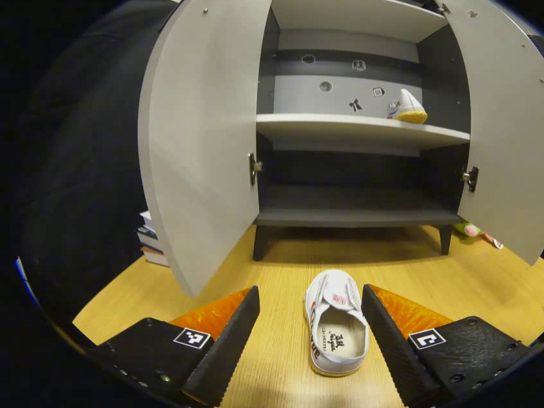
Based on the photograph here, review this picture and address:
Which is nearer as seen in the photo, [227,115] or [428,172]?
[227,115]

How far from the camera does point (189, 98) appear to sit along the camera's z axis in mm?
181

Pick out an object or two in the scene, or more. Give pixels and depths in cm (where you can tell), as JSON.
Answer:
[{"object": "small toy", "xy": [477, 232]}, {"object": "yellow sole", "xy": [414, 117], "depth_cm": 29.7}, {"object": "shoe cabinet", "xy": [358, 133]}, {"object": "wooden floor", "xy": [287, 365]}, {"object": "white shoe", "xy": [334, 322], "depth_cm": 26.6}]

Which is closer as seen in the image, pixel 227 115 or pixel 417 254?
pixel 227 115

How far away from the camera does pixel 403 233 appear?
0.531 meters

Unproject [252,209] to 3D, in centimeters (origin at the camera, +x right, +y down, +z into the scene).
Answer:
(-3.9, 1.1, 40.3)

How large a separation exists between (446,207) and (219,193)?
54.8 centimetres

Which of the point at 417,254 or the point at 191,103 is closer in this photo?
the point at 191,103

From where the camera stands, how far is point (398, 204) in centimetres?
45.7

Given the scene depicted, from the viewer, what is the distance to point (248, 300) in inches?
5.34

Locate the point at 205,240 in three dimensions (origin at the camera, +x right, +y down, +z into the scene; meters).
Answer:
(-0.085, 0.051, 0.245)

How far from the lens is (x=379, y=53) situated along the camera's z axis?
46.8 cm

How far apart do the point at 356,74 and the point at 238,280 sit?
30.96 inches

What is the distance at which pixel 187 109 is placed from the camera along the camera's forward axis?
0.600 feet

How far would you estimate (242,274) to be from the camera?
43.7 centimetres

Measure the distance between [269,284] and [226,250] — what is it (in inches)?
6.30

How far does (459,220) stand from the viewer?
33.3cm

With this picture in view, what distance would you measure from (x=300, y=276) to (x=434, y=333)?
379 millimetres
